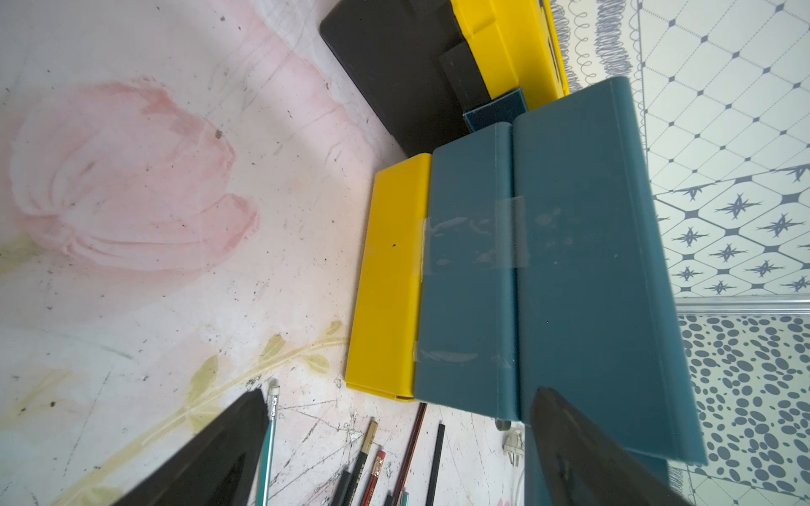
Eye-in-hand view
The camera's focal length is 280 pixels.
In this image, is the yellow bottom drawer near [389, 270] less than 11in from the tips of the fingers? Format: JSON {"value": true}
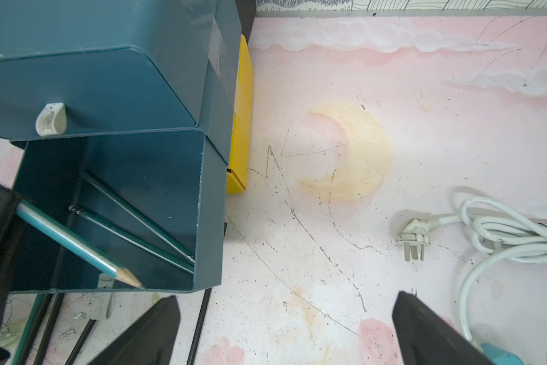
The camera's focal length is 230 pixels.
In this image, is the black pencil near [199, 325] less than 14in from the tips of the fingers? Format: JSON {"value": true}
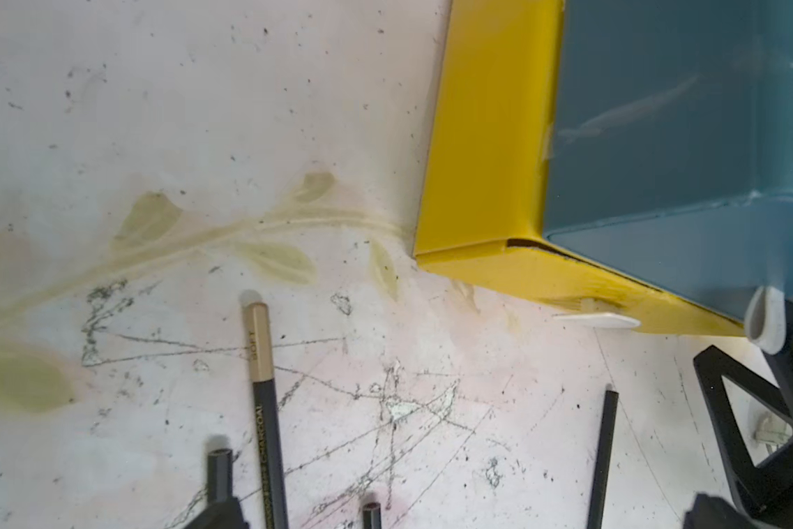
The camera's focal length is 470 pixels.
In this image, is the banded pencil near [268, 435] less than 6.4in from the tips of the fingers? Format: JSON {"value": true}
